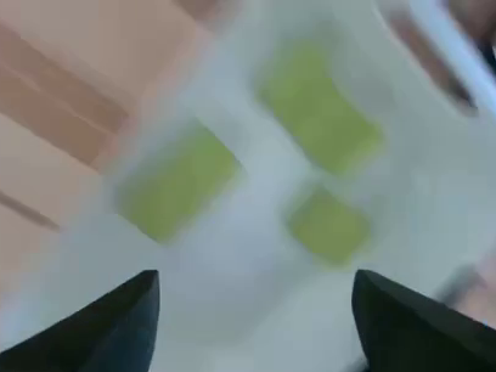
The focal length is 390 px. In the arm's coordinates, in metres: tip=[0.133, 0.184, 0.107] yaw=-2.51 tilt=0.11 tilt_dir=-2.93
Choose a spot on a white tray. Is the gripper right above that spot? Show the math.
White tray: at (227, 305)
Where the gripper would land: (219, 170)
Gap right in the picture ≈ 0.005 m
Gap up in the picture ≈ -0.086 m
Picture right, in the arm's axes = (cos(yaw), sin(yaw)) = (cos(-2.51), sin(-2.51)) = (-0.807, -0.590)
Picture up, in the arm's axes = (-sin(yaw), cos(yaw)) = (0.590, -0.807)
Move = gap right × picture right + gap up × picture up = 0.005 × (-0.807, -0.590) + (-0.086) × (0.590, -0.807) = (-0.055, 0.066) m
New position = tip + move = (0.133, 0.184) + (-0.055, 0.066) = (0.078, 0.250) m
Length of the move = √((-0.055)² + 0.066²) = 0.086 m
Lined up (within 0.02 m)? 0.086 ≥ 0.02, so no
